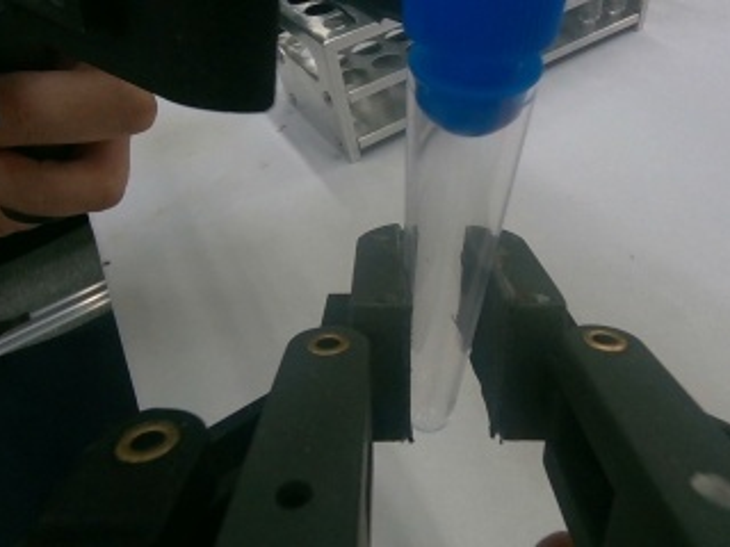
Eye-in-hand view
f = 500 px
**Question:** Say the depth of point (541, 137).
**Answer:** The range from the camera to point (541, 137) is 280mm.

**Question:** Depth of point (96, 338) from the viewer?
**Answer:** The estimated depth of point (96, 338) from the camera is 309mm.

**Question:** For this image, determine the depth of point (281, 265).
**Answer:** Point (281, 265) is at a depth of 251mm.

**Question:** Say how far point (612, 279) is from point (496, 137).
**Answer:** The Euclidean distance from point (612, 279) to point (496, 137) measures 178mm.

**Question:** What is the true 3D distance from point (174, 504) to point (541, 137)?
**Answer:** Straight-line distance, point (174, 504) to point (541, 137): 279mm.

